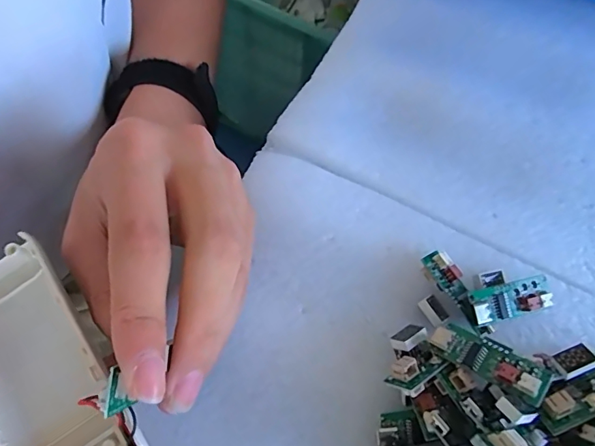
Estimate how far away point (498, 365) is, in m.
0.164
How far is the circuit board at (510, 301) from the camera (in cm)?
18.7
